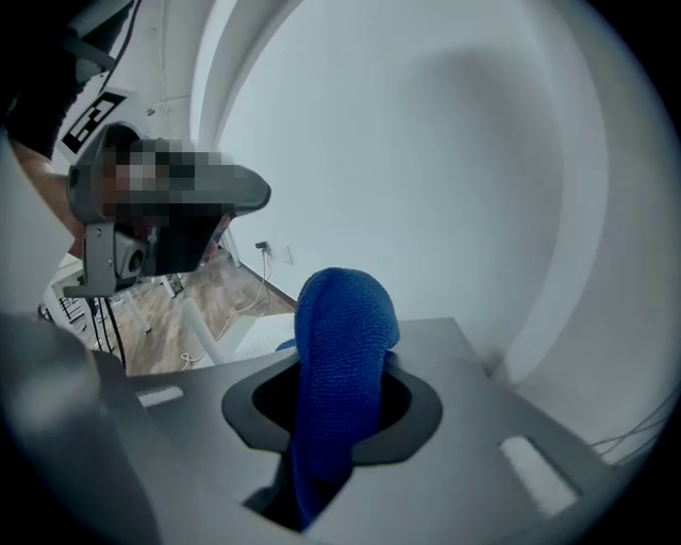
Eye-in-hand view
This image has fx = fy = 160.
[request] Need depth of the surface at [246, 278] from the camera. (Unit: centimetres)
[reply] 149.4 centimeters
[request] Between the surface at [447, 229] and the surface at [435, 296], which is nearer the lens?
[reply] the surface at [447, 229]
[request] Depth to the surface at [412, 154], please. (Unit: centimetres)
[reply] 24.9 centimeters
